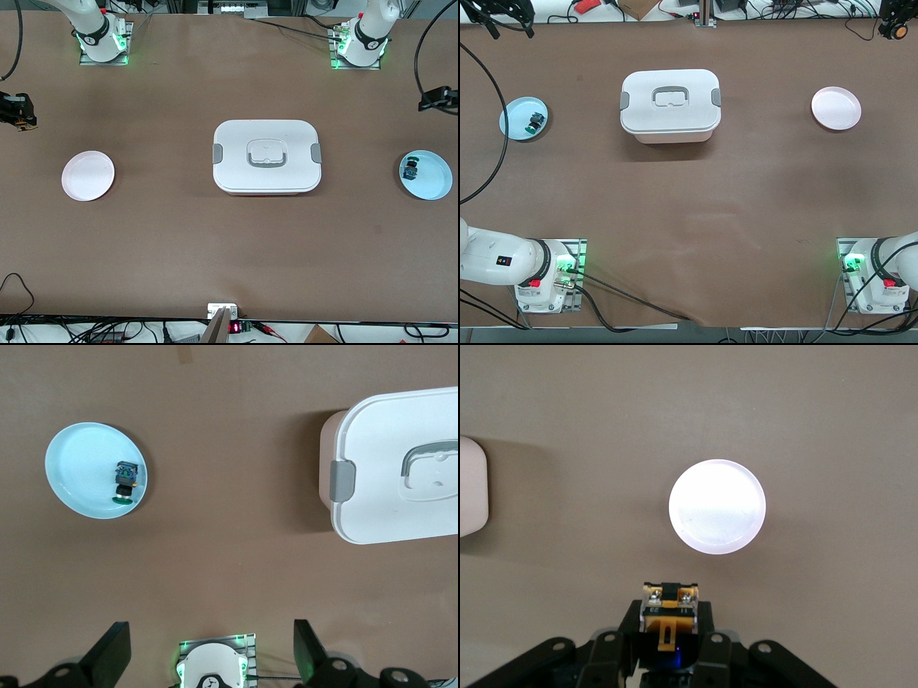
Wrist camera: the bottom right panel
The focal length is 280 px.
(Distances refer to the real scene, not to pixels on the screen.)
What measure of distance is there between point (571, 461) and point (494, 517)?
0.22 meters

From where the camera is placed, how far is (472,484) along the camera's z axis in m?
0.52

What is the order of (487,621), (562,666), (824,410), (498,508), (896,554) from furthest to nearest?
(487,621)
(498,508)
(896,554)
(824,410)
(562,666)

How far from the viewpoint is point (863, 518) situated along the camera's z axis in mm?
530

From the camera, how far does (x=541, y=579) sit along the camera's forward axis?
2.006 ft

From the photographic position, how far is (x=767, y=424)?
51.3 cm

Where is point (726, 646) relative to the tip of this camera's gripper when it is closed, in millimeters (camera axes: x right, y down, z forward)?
(25, -7, -51)

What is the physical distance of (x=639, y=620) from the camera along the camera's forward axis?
141mm

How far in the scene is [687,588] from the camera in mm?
152

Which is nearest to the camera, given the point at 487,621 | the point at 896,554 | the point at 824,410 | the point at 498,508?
the point at 824,410

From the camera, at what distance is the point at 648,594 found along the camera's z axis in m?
0.15

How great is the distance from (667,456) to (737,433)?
0.461 ft

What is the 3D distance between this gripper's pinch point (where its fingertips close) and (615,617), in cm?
50.3

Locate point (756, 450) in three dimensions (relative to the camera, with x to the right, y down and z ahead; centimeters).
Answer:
(12.4, -12.7, 52.3)

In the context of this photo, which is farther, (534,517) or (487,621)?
(487,621)

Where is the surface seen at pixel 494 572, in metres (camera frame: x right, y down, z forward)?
(-0.442, 0.124, 0.618)

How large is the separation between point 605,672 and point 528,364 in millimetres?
626

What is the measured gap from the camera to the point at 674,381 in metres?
0.51

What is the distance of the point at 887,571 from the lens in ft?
1.79

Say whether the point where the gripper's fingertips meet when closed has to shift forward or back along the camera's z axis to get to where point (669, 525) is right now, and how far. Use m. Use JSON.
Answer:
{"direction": "forward", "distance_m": 0.401}

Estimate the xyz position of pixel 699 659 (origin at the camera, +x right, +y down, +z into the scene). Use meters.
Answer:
(0.003, 0.052, 0.101)

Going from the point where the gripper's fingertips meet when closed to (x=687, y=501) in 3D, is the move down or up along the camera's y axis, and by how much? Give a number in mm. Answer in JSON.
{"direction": "up", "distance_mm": 92}

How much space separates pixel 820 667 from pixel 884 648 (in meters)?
0.14

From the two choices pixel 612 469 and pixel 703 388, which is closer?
pixel 703 388

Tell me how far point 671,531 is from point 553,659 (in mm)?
463

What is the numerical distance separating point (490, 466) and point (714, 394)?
1.574 feet
